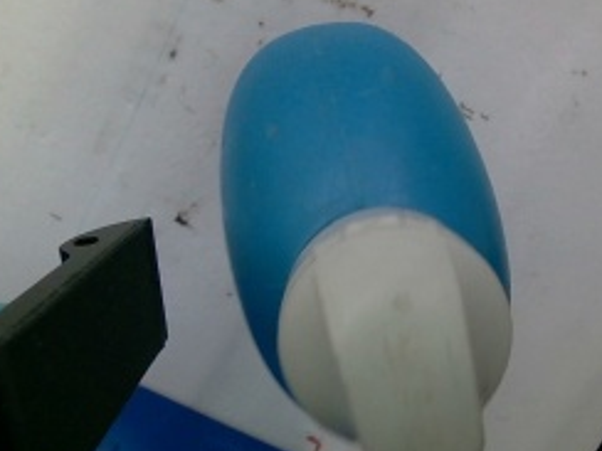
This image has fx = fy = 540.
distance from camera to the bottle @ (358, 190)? The depth of the bottle @ (358, 190) is 3.3 in.
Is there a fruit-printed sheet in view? No.
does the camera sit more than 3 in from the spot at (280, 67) Yes.
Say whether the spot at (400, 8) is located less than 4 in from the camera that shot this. No.
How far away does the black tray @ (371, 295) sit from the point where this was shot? I can't spot any black tray.
